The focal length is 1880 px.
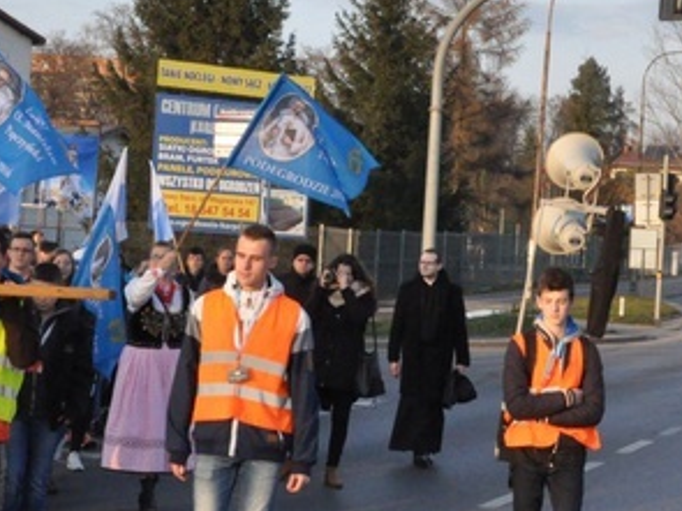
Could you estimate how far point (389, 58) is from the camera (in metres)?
60.8

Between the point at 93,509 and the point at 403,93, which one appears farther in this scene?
the point at 403,93

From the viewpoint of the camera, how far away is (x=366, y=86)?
2403 inches

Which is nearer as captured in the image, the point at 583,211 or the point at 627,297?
the point at 583,211

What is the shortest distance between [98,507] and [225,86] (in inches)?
852

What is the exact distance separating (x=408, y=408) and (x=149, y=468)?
419cm

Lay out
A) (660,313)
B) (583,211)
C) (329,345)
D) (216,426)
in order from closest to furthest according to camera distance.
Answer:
(216,426)
(329,345)
(583,211)
(660,313)

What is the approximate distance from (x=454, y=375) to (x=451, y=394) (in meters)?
0.18

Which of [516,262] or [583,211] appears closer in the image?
[583,211]

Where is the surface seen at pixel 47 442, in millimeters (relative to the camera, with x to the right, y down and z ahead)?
(-1622, 1032, 10425)

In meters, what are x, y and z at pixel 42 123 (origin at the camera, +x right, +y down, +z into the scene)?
(-2.80, -1.24, 17.55)

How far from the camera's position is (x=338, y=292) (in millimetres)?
15114

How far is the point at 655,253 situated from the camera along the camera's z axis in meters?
48.1

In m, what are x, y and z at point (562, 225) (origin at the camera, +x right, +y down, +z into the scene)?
(2.56, -0.35, 21.65)

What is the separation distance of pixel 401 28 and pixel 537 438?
5306cm

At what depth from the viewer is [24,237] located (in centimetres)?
1210

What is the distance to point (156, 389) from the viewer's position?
12234 mm

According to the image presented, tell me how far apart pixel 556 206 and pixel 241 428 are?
1379 centimetres

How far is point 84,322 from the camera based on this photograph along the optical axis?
1108 centimetres

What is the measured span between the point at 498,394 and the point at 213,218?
849 centimetres

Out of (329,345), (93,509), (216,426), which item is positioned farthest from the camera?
(329,345)

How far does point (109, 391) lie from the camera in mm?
14424

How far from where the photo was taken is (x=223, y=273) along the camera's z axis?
54.8ft
